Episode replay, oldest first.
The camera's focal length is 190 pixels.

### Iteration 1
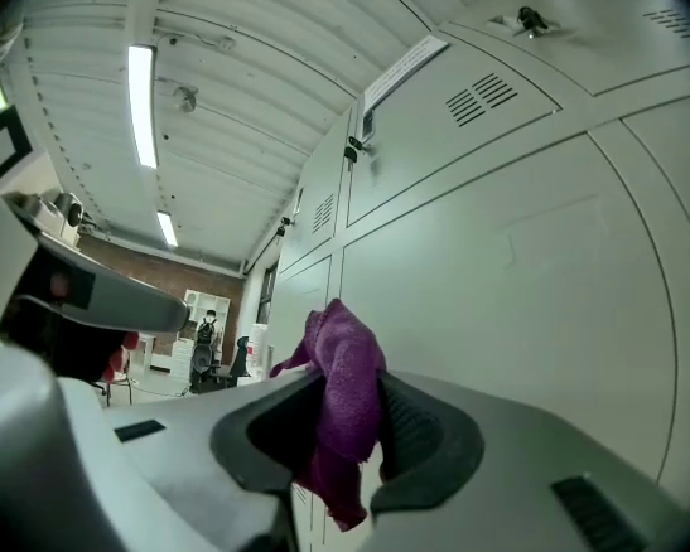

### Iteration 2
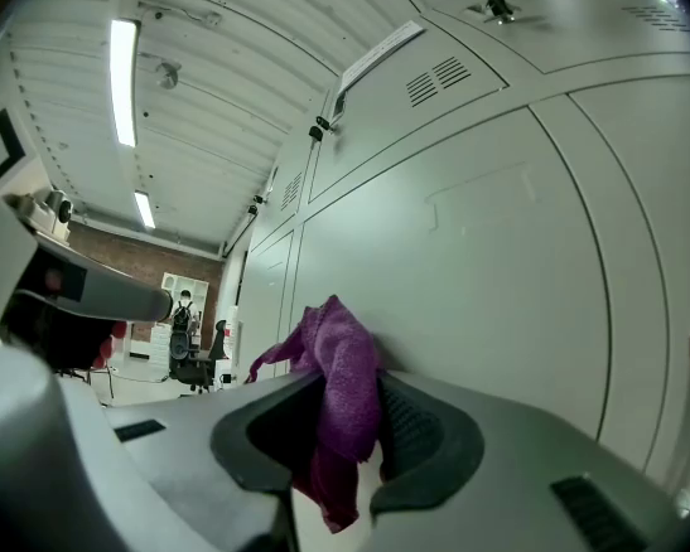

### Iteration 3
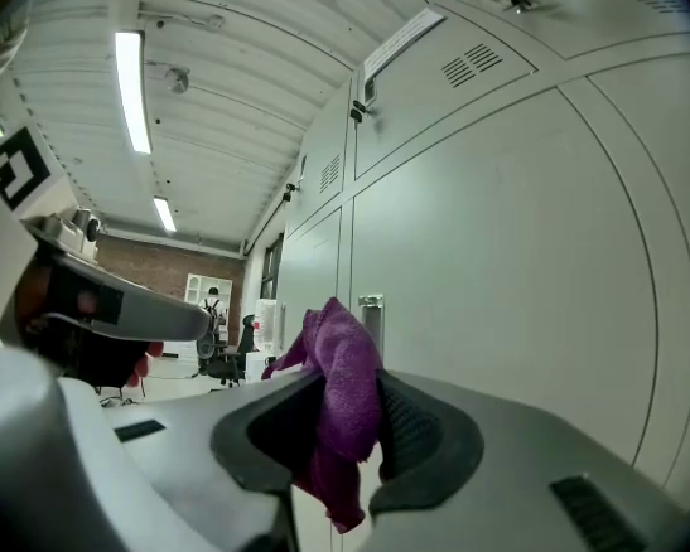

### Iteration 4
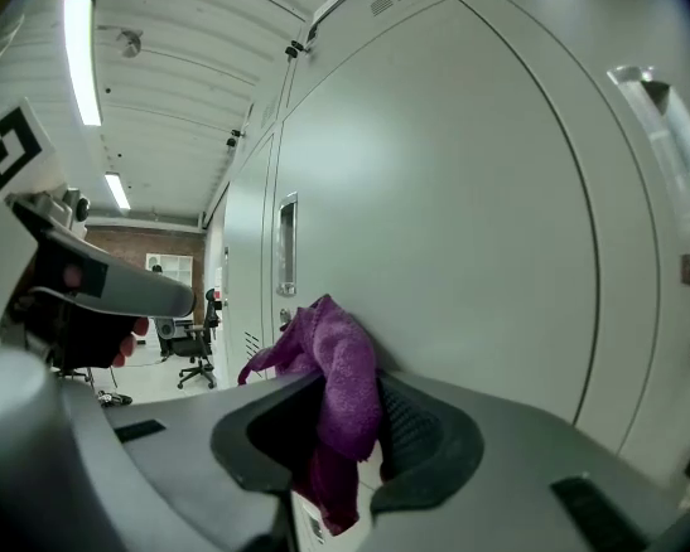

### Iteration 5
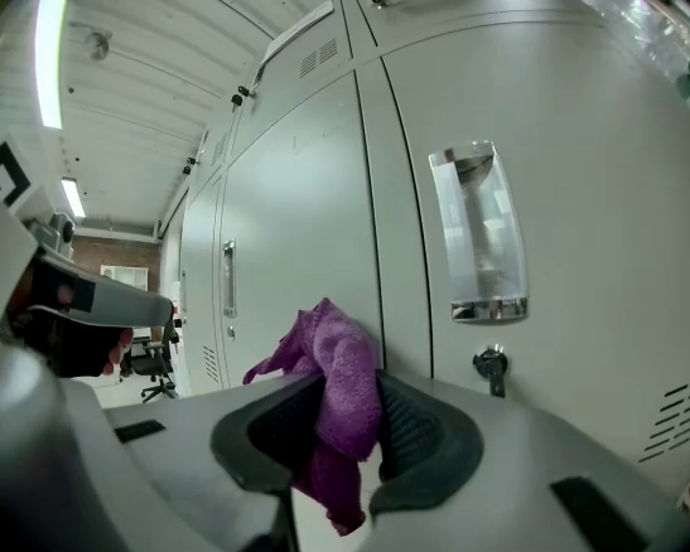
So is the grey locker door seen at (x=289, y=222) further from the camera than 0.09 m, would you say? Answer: yes
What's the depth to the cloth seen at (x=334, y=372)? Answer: 0.093 m
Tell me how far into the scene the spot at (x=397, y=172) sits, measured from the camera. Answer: 0.117 m
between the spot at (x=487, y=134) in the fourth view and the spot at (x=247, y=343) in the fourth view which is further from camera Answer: the spot at (x=247, y=343) in the fourth view
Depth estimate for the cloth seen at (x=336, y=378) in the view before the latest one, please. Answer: 0.089 m
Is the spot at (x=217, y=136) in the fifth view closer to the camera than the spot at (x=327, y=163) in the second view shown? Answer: no
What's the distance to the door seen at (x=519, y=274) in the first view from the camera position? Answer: 0.085 m
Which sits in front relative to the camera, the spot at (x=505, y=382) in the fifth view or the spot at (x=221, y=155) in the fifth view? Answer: the spot at (x=505, y=382) in the fifth view
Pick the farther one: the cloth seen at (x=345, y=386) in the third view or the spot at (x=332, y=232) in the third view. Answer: the spot at (x=332, y=232) in the third view
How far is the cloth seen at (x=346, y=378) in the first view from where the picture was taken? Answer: 0.087 m
